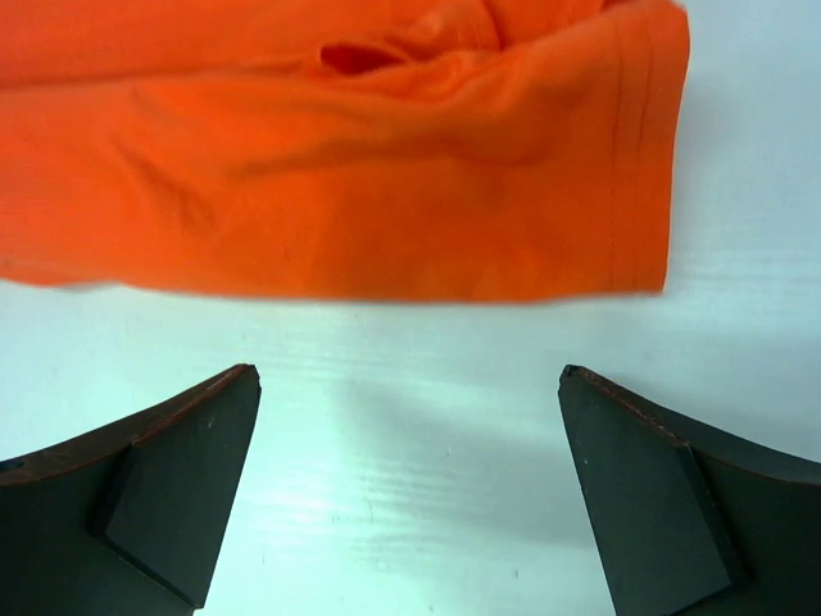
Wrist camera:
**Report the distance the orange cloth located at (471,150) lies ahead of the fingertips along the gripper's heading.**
0.058 metres

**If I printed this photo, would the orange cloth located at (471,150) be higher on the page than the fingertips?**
Yes

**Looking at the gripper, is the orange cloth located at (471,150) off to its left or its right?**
Right

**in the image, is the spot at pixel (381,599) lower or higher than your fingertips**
Lower

